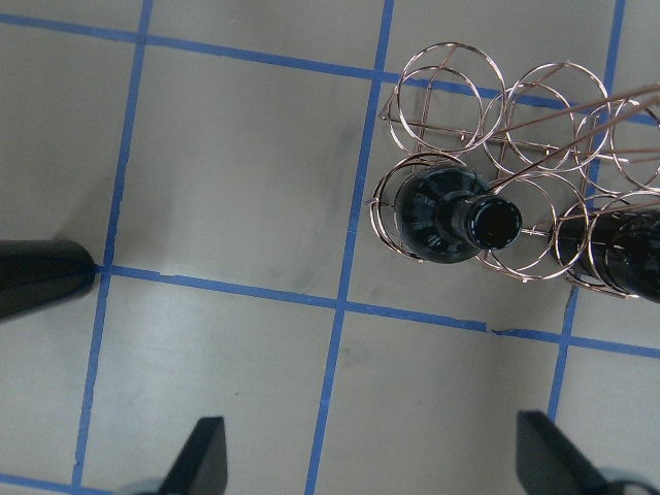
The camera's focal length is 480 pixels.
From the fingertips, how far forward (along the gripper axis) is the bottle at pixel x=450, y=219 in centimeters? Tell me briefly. About 14.1 cm along the axis.
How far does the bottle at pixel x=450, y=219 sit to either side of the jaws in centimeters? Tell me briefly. Close to 6.0 cm right.
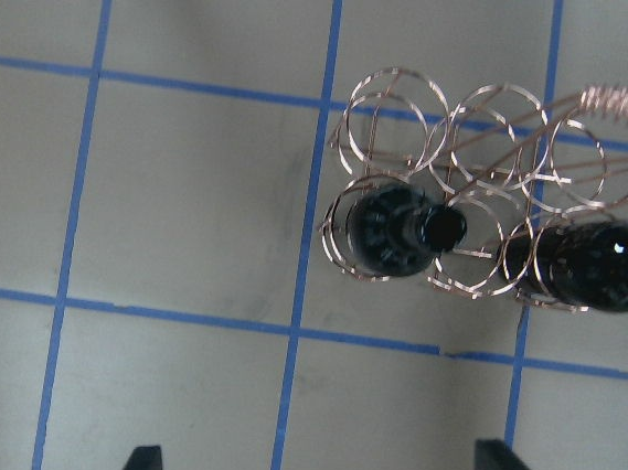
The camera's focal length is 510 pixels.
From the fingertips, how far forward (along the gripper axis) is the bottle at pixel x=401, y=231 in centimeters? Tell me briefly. About 18.6 cm along the axis.
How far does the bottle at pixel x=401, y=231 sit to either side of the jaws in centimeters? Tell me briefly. Close to 7.0 cm right.
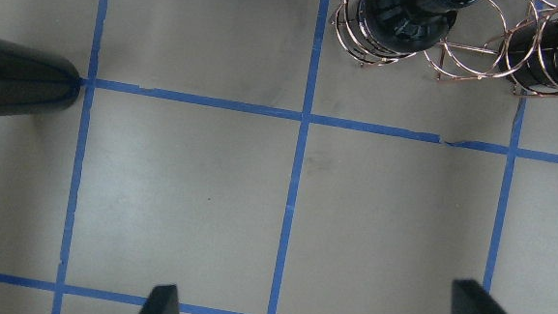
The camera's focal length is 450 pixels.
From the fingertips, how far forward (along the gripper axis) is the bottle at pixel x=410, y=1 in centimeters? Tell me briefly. About 16.3 cm along the axis.
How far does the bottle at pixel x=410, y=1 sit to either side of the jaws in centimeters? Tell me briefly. Close to 7.9 cm right.
